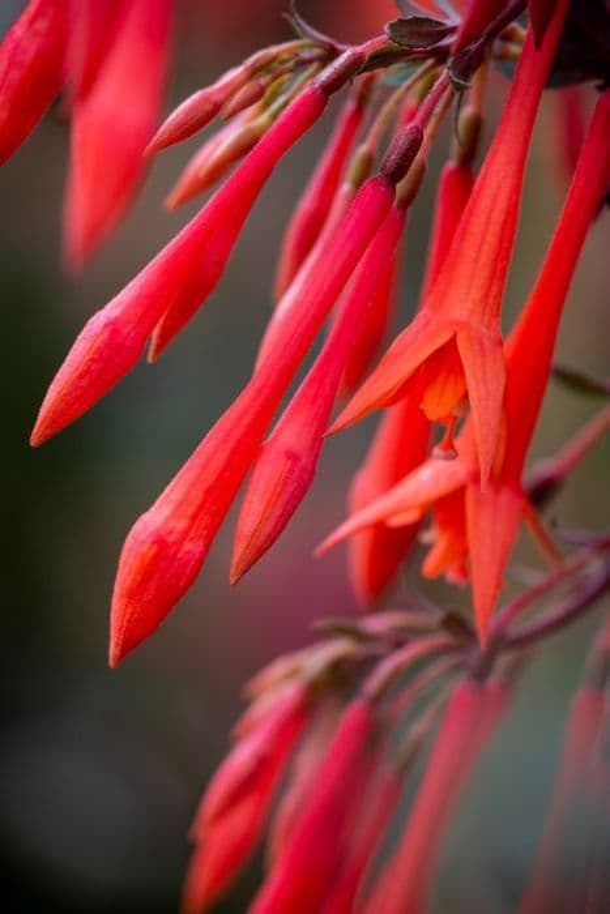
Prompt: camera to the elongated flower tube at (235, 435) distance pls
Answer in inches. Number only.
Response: 7.2

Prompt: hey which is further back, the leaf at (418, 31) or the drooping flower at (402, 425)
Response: drooping flower

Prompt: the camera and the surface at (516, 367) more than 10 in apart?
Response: no

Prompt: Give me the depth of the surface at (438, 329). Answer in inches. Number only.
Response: 7.4

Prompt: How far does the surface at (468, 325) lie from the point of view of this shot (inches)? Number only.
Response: 7.3

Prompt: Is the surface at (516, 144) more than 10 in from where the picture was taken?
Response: no

